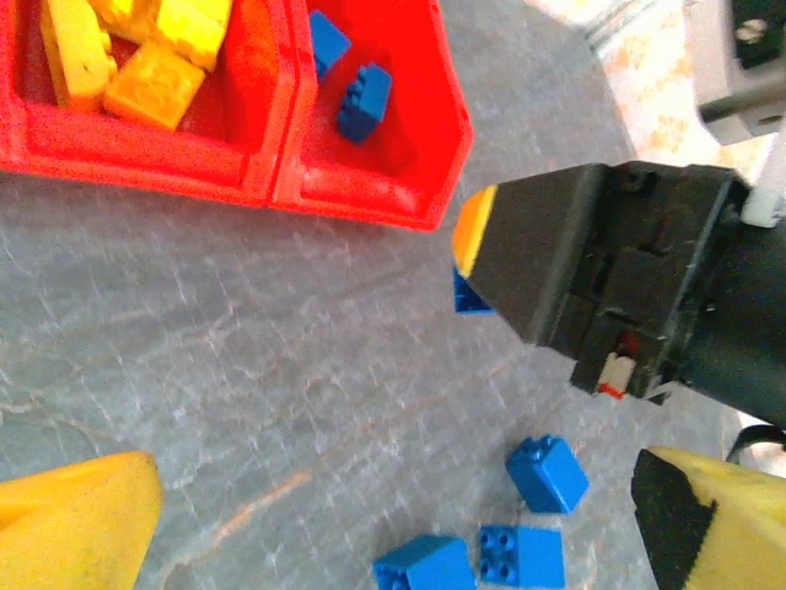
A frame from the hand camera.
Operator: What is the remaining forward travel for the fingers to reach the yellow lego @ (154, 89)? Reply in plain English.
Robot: 7.7 inches forward.
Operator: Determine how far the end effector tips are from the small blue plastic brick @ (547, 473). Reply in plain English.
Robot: The gap is 9.8 inches.
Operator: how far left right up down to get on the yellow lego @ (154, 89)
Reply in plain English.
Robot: Move 4.8 inches left and 2.4 inches up to align with the yellow lego @ (154, 89).
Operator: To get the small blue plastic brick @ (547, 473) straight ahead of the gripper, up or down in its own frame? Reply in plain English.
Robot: In the end effector's frame, the vertical direction toward the small blue plastic brick @ (547, 473) is down.
